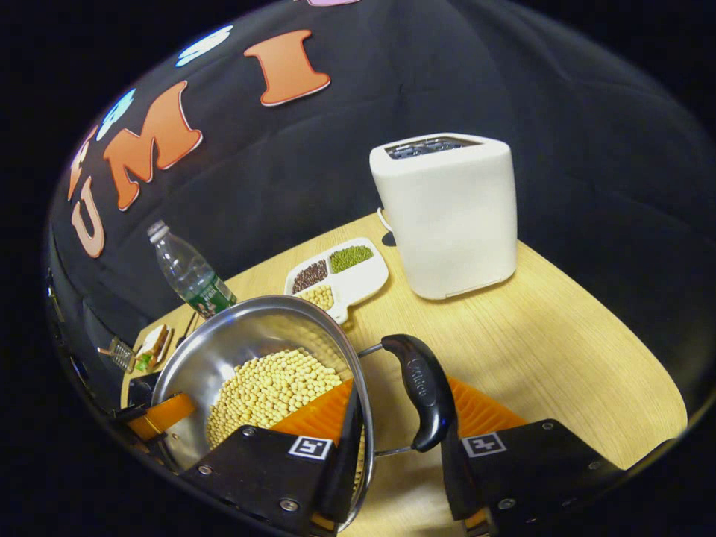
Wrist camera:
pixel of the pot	(243, 335)
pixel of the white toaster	(448, 212)
